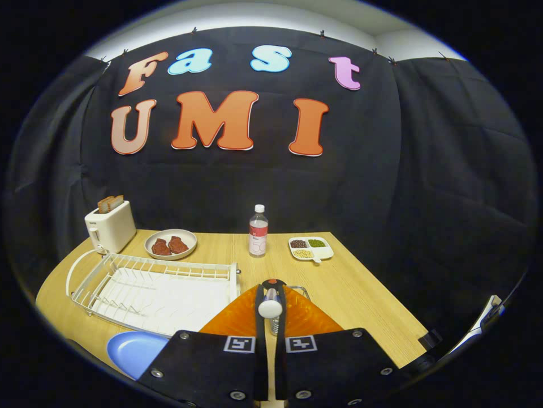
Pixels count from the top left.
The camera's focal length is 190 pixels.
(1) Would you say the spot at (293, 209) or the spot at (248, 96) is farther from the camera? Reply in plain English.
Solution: Between the spot at (248, 96) and the spot at (293, 209), the one that lies farther from the camera is the spot at (293, 209).
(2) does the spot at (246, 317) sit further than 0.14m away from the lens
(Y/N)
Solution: N
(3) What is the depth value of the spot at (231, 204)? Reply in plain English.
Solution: Looking through the camera, the spot at (231, 204) is about 0.789m away.
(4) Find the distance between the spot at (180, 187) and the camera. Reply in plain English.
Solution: The spot at (180, 187) appears at a camera distance of 0.733m.
